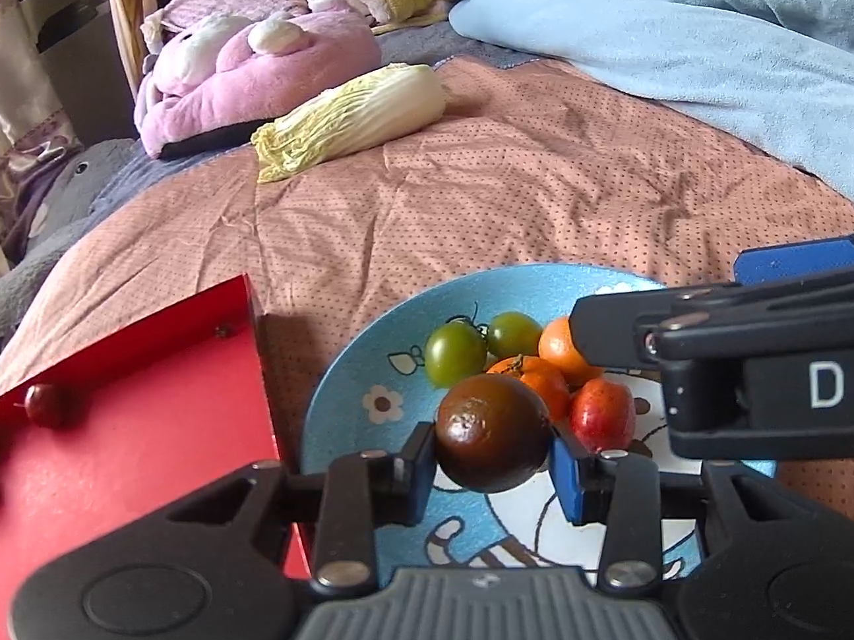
How far are the dark brown tomato at x=491, y=432 and the red tray at x=150, y=469 from each other? [cm] Reply in plain English.
The red tray lies at a distance from the dark brown tomato of about 21.1 cm.

Can you estimate how wide the dark brown tomato actually is? [cm] Reply in plain English.
The dark brown tomato has a width of 3.5 cm.

How far is the blue cartoon plate from me, looking through this camera? [cm] Reply in plain English.
The distance from the camera to the blue cartoon plate is 23.4 cm.

